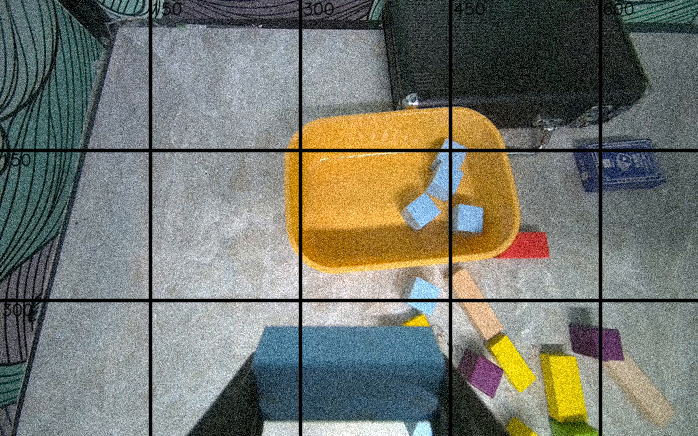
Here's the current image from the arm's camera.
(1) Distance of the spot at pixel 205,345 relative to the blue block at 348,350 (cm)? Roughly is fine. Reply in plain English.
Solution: Best guess: 28 centimetres.
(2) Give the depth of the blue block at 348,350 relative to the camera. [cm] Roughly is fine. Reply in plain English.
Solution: Roughly 8 centimetres from the viewpoint.
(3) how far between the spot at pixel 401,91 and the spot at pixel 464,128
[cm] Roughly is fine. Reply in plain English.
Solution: ~9 centimetres
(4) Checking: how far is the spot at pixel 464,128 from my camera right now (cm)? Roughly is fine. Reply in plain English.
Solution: Approximately 30 centimetres.
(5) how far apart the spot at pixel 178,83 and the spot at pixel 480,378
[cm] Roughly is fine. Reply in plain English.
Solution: Just about 53 centimetres.
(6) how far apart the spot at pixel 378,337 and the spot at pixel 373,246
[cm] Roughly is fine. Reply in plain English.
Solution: approx 22 centimetres
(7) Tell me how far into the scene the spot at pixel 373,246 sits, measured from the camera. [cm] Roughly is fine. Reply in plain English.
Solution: The camera is 31 centimetres from the spot at pixel 373,246.
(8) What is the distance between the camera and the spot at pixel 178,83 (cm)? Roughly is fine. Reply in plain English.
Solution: Somewhere near 37 centimetres.
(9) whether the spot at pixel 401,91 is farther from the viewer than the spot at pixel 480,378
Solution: Yes.
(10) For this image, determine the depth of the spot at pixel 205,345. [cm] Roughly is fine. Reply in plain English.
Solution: Roughly 29 centimetres.
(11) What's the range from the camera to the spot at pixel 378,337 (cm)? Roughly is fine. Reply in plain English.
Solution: It's 9 centimetres away.
